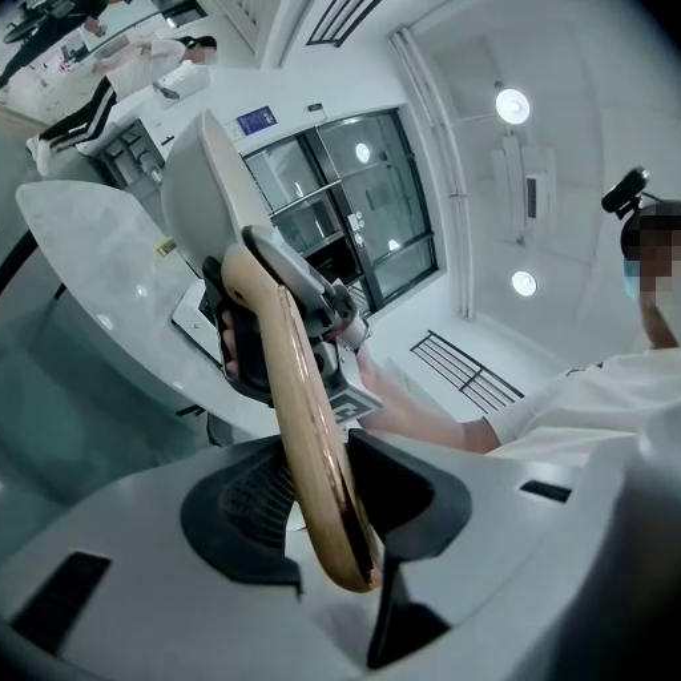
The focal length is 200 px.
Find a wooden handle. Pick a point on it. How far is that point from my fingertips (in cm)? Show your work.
Where the fingertips would meet: at (336, 429), depth ≈ 11.0 cm
Wooden handle: at (333, 511), depth ≈ 7.1 cm
Forward = object depth − fingertip depth = 7.1 − 11.0 = -3.9 cm
Right of the fingertips ≈ -0.3 cm
Down from the fingertips ≈ 2.2 cm
Distance = √(forward² + right² + down²) = √((-3.9)² + (-0.3)² + 2.2²) = 4.5 cm
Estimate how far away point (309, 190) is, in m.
2.749
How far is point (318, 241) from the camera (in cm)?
317.8
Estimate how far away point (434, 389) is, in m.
3.657
